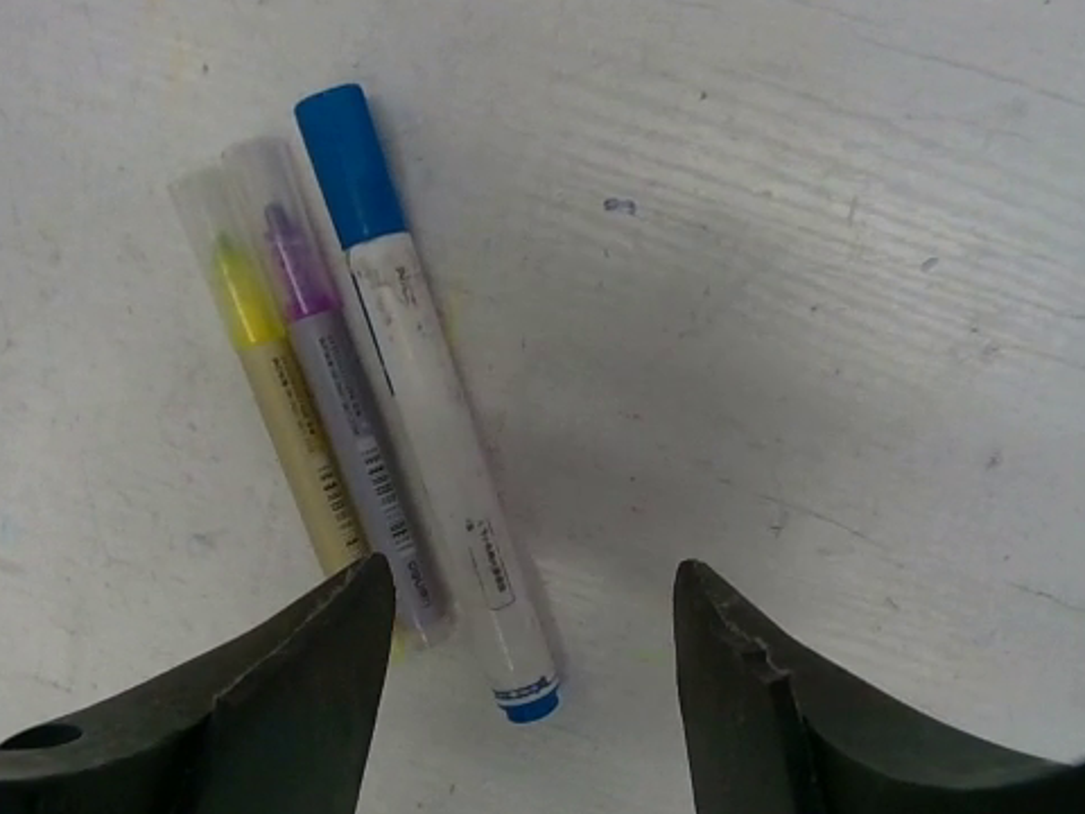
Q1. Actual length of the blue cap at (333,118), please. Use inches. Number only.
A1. 1.2

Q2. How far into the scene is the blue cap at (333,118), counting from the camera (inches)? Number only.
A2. 7.1

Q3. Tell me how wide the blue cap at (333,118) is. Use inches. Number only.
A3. 0.6

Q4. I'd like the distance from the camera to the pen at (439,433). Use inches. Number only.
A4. 7.7

